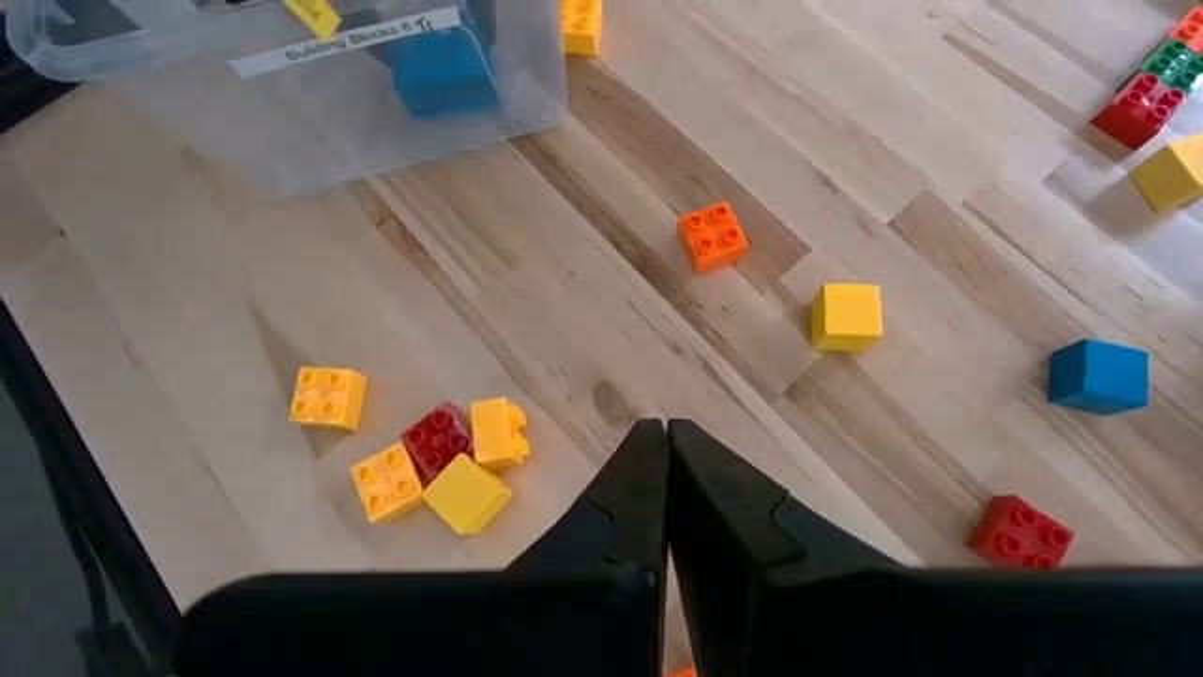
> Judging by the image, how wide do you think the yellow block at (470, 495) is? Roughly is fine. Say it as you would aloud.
thirty-three millimetres
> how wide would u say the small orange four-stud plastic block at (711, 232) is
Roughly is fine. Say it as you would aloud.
thirty-three millimetres
